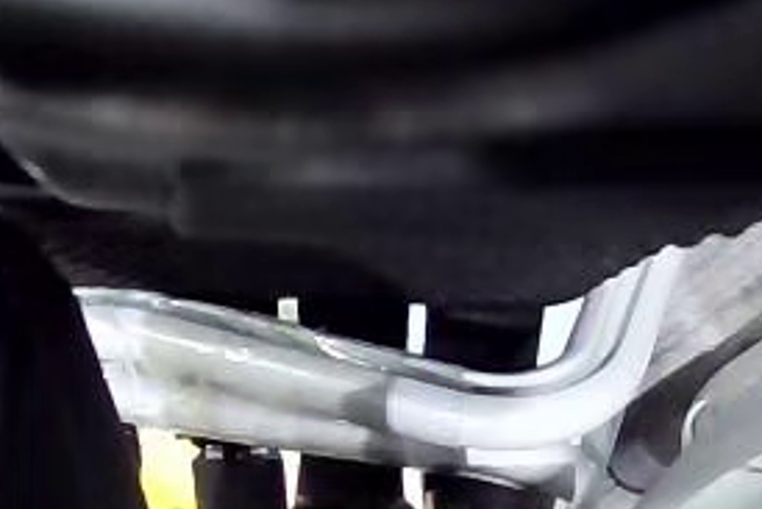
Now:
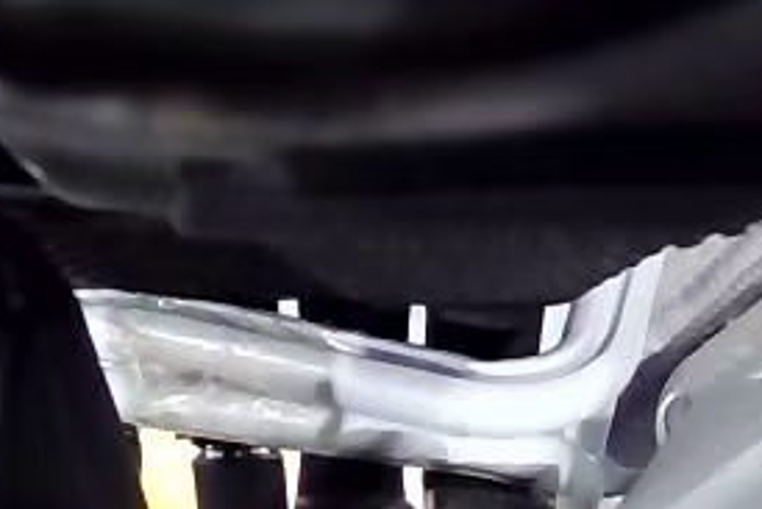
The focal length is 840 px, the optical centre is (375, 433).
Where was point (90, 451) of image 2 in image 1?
on the gripper
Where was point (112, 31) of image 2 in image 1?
on the gripper
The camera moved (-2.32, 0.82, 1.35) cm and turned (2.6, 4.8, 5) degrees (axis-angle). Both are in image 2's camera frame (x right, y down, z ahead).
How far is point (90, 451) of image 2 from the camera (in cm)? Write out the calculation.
In image 1: it moves with the camera, so can't triangulate
Estimated depth: about 5.5 cm
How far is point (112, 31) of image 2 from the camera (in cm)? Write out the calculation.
In image 1: it moves with the camera, so can't triangulate
Estimated depth: about 4.4 cm
